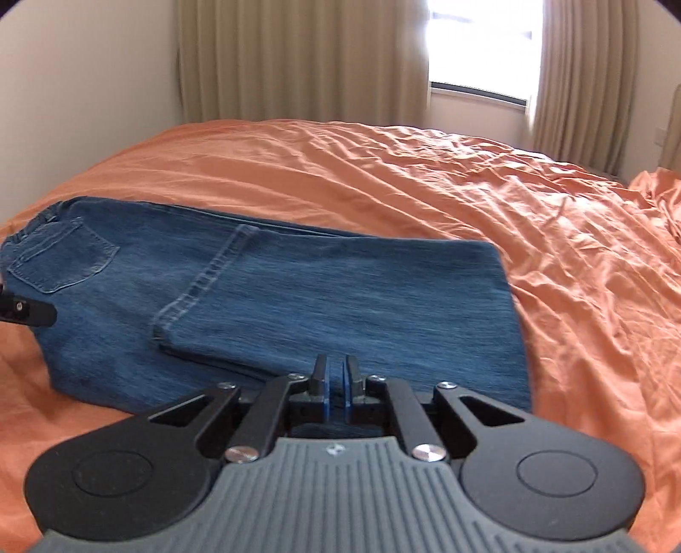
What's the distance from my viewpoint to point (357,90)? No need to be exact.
55 in
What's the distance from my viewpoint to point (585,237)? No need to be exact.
15 in
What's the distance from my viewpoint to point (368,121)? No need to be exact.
58 in
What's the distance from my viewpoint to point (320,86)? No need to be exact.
55 in
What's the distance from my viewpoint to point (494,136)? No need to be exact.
58 in
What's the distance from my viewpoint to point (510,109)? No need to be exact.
54 in
